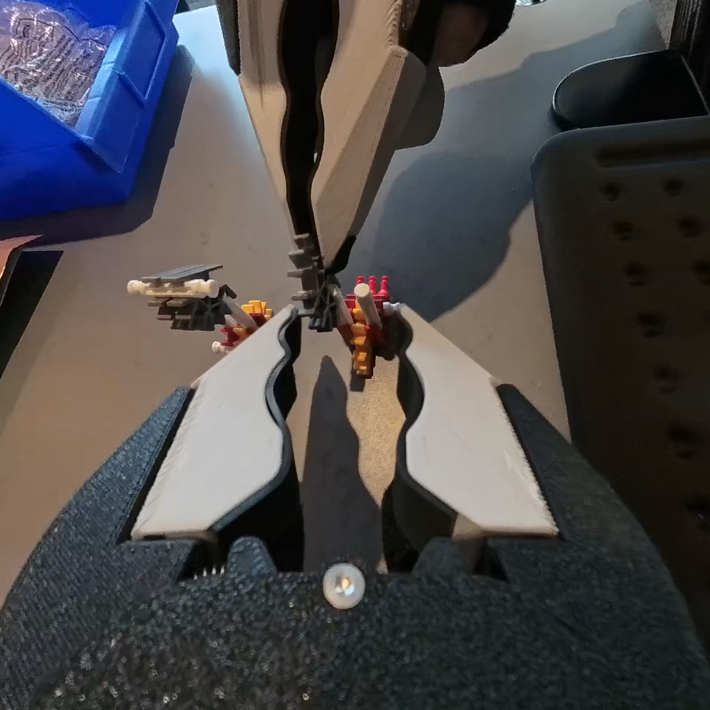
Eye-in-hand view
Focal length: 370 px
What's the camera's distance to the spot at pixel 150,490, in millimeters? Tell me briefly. The spot at pixel 150,490 is at a depth of 68 millimeters.
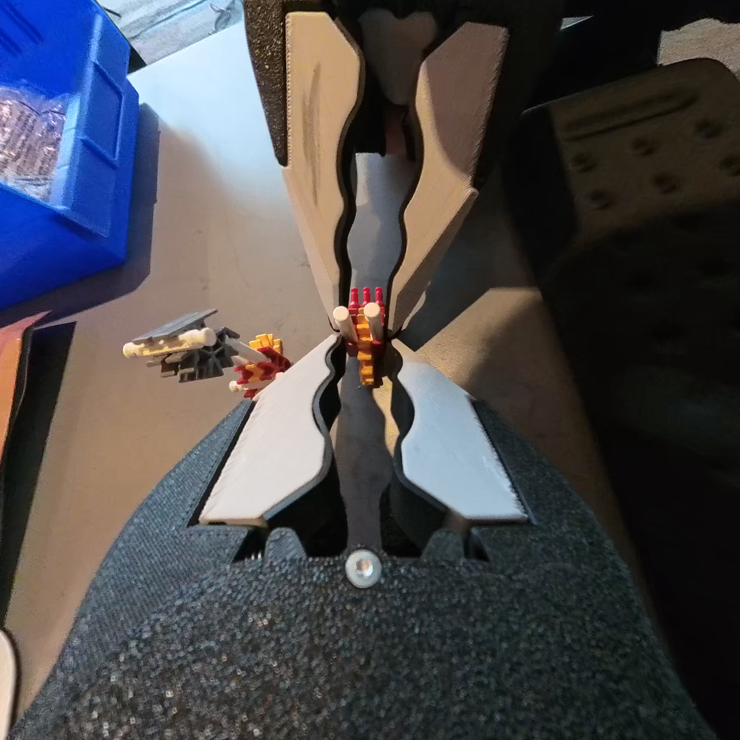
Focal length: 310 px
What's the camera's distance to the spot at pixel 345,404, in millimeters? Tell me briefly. The spot at pixel 345,404 is at a depth of 158 millimeters.
